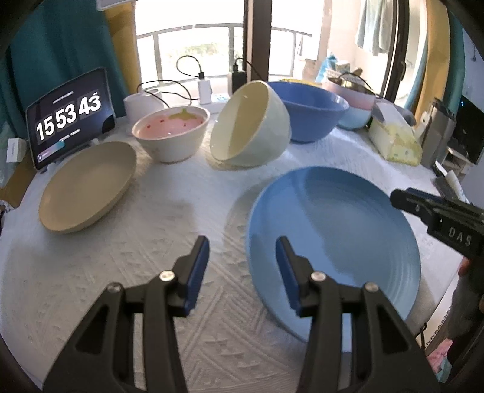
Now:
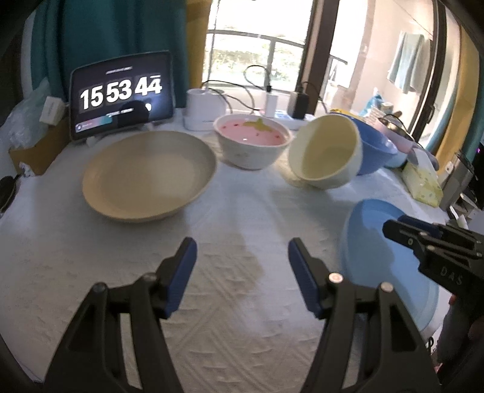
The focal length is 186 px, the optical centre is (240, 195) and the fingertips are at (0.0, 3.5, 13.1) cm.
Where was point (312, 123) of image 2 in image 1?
[233, 98]
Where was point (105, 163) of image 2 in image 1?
[56, 186]
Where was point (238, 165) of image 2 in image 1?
[161, 161]
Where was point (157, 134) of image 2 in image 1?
[96, 148]
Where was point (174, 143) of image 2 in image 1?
[106, 153]
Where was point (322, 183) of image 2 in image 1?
[241, 160]
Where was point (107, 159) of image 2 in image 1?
[58, 181]
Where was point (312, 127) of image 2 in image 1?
[234, 102]
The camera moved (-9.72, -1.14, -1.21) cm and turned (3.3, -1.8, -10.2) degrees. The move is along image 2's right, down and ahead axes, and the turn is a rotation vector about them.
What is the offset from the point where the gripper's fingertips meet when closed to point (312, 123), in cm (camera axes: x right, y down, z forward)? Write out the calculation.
In image 1: (233, 98)
Lens distortion: too large to triangulate
Depth ≈ 27.4 cm
Right of the camera ≈ 11.9 cm
Down from the camera ≈ -11.9 cm
From the fingertips = (right, down, depth) − fingertips = (11.9, -11.9, 27.4) − (0.0, 3.5, 13.1) = (11.9, -15.4, 14.3) cm
Between the fingers? no
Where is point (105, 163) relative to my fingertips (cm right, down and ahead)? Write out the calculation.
In image 1: (56, 186)
Lens distortion: too large to triangulate
Depth ≈ 22.6 cm
Right of the camera ≈ -20.6 cm
Down from the camera ≈ -4.9 cm
From the fingertips = (right, down, depth) − fingertips = (-20.6, -4.9, 22.6) − (0.0, 3.5, 13.1) = (-20.6, -8.4, 9.5) cm
Between the fingers? no
